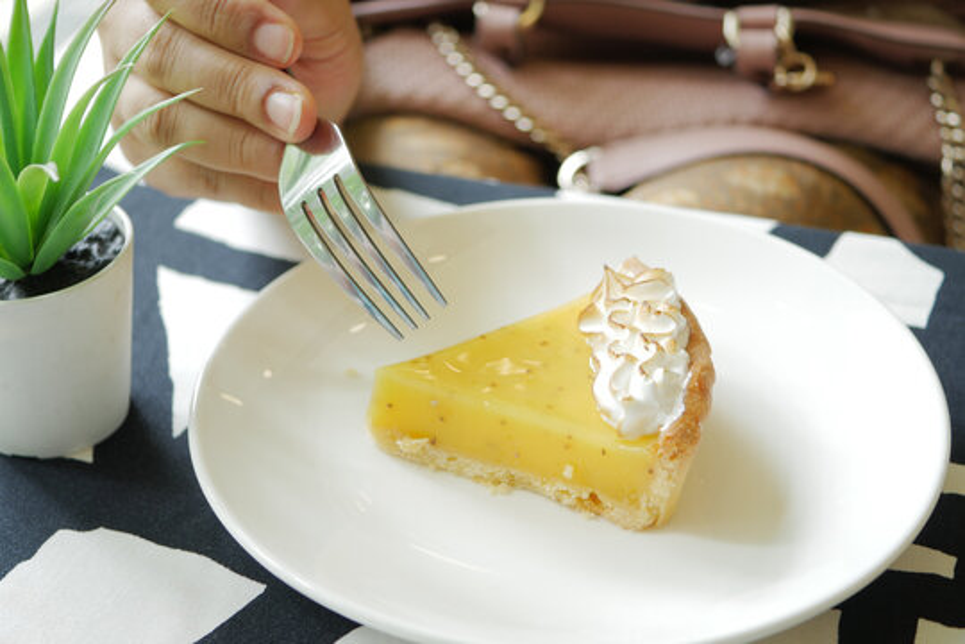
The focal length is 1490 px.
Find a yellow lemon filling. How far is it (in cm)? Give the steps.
Position in the image: (513, 410)
Opposite edges: (377, 374), (656, 446)
Apparent size = sqrt((656 - 377)^2 + (446 - 374)^2) = 288 px
Physical size ≈ 8.4 cm
Distance = focal length * physical size / apparent size = 1490 * 8.4 / 288 = 43.5 cm
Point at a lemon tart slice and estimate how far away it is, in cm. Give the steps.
Position in the image: (565, 399)
Opposite edges: (372, 424), (712, 381)
Apparent size = sqrt((712 - 372)^2 + (424 - 381)^2) = 343 px
Physical size ≈ 9.8 cm
Distance = focal length * physical size / apparent size = 1490 * 9.8 / 343 = 42.6 cm
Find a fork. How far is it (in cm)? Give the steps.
Position in the image: (349, 228)
Opposite edges: (295, 145), (413, 328)
Apparent size = sqrt((413 - 295)^2 + (328 - 145)^2) = 218 px
Physical size ≈ 6.3 cm
Distance = focal length * physical size / apparent size = 1490 * 6.3 / 218 = 43.1 cm
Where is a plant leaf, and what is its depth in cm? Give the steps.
Position in the image: (97, 126)
Opposite edges: (52, 224), (168, 13)
Apparent size = sqrt((168 - 52)^2 + (224 - 13)^2) = 241 px
Physical size ≈ 6.4 cm
Distance = focal length * physical size / apparent size = 1490 * 6.4 / 241 = 39.6 cm
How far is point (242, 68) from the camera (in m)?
0.45
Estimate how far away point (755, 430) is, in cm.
42.3
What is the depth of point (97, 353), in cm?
40.9
